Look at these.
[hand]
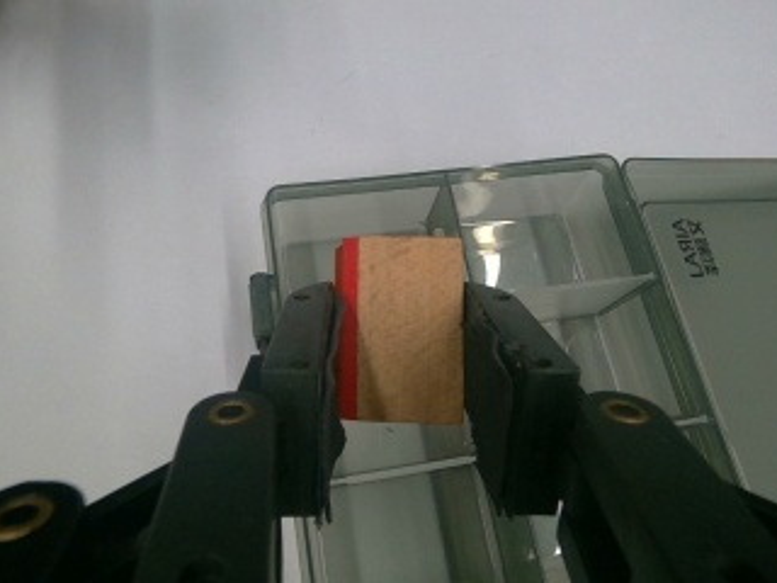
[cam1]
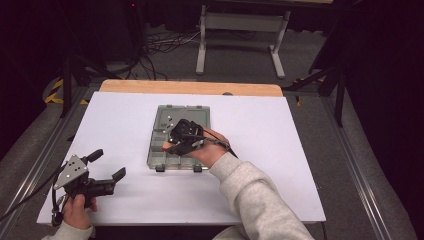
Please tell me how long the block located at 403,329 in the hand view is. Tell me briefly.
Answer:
Around 0.030 metres long.
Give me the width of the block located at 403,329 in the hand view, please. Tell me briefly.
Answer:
0.020 metres, roughly.
